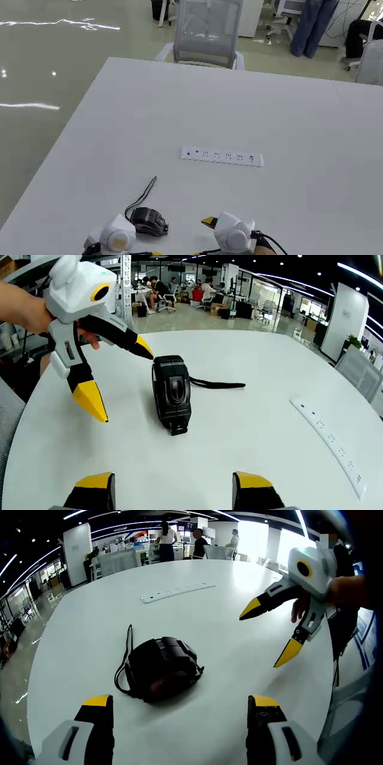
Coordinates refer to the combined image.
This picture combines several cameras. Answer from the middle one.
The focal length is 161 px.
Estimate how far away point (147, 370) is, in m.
0.351
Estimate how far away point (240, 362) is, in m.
0.403
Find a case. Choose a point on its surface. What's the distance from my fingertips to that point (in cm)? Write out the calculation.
Where the fingertips would meet: pixel (180, 471), depth: about 12.5 cm
Case: pixel (173, 394), depth: about 20.2 cm
Forward = object depth - fingertip depth = 20.2 - 12.5 = 7.7 cm
Right of the fingertips: about -0.7 cm
Down from the fingertips: about -6.7 cm
Distance = sqrt(forward^2 + right^2 + down^2) = sqrt(7.7^2 + (-0.7)^2 + (-6.7)^2) = 10.2 cm
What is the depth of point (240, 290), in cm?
432.4
